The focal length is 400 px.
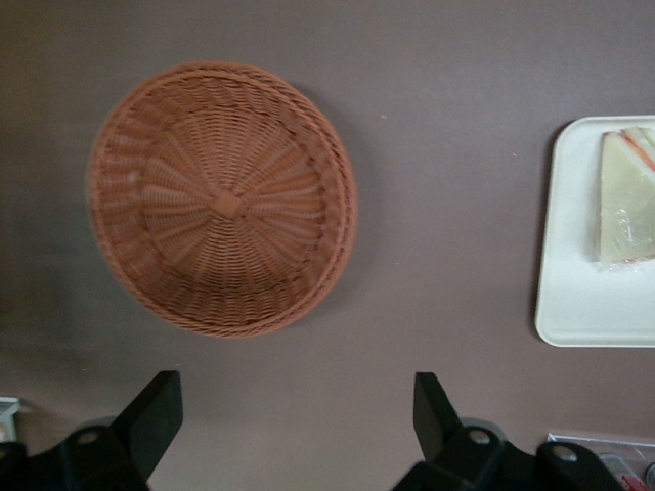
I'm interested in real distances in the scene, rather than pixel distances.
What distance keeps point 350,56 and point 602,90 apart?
0.270m

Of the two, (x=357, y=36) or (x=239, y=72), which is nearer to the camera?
(x=239, y=72)

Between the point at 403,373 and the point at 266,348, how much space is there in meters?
0.181

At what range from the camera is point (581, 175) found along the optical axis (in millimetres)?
439

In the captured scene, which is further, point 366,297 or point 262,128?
point 366,297

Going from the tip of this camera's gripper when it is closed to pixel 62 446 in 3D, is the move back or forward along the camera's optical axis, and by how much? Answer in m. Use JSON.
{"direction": "back", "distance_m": 0.062}

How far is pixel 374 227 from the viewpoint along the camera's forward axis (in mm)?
469

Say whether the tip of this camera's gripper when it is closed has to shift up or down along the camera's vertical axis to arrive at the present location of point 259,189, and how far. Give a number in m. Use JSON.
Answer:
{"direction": "up", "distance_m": 0.122}

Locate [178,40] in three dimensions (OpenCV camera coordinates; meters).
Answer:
(-0.167, -0.232, 0.435)

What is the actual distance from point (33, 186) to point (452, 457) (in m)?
0.569

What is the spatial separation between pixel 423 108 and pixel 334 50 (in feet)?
0.378

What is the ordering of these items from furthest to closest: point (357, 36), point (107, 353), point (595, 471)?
point (107, 353)
point (357, 36)
point (595, 471)

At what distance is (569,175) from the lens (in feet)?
1.441

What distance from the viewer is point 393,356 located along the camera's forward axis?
0.508 m

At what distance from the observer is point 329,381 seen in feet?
1.713

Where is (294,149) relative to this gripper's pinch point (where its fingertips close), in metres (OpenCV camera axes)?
(-0.028, -0.164, 0.276)

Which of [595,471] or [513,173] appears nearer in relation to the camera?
[595,471]

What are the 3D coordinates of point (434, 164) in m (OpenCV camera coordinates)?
(0.118, -0.098, 0.448)

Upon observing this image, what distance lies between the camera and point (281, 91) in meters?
0.387

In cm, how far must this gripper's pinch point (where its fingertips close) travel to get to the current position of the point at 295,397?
39.7

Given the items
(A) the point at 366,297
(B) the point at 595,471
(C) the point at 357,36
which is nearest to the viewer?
(B) the point at 595,471

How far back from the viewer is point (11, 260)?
510 millimetres

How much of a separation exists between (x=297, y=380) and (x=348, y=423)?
0.094 m

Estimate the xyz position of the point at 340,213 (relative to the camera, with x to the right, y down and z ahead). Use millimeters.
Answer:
(10, -39, 414)

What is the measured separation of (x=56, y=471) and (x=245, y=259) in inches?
15.09

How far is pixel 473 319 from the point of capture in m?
0.489

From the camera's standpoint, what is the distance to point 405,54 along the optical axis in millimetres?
423
